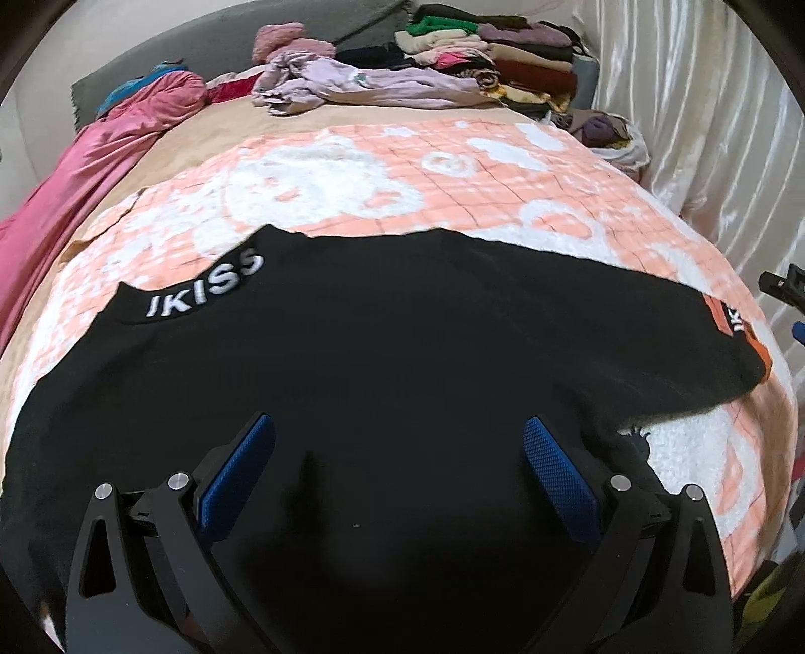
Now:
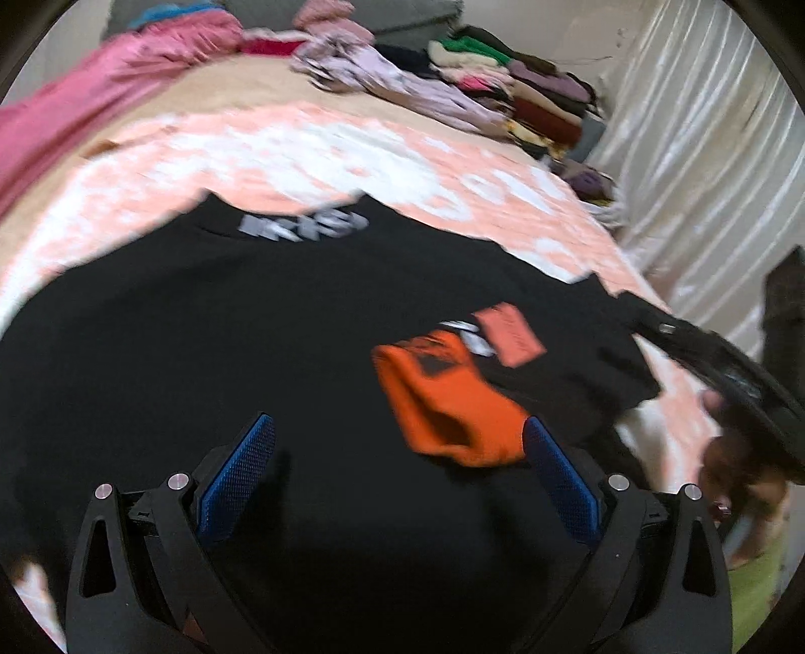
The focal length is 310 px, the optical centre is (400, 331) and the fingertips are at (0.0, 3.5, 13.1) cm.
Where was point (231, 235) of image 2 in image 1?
[142, 321]
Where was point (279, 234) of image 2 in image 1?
[176, 307]
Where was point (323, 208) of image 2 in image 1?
[214, 264]
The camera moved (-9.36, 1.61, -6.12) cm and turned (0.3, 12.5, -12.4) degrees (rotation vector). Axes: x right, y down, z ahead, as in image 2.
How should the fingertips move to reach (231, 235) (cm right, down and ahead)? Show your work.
Match in image 1: (142, 321)
Lens distortion: too large to triangulate
Depth by eye ≈ 17.6 cm
Right of the camera ≈ -11.2 cm
Down from the camera ≈ -6.4 cm
Offset = (right, down, depth) − fingertips = (-11.2, -6.4, 17.6) − (0.0, 3.5, 13.1) = (-11.2, -9.9, 4.5) cm
Between the fingers? no
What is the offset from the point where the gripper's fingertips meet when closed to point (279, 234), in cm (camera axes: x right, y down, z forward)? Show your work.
Match in image 1: (176, 307)
Lens distortion: too large to triangulate
Depth by eye ≈ 19.2 cm
Right of the camera ≈ -8.2 cm
Down from the camera ≈ -6.6 cm
Offset = (right, down, depth) − fingertips = (-8.2, -6.6, 19.2) − (0.0, 3.5, 13.1) = (-8.2, -10.1, 6.1) cm
Between the fingers? no
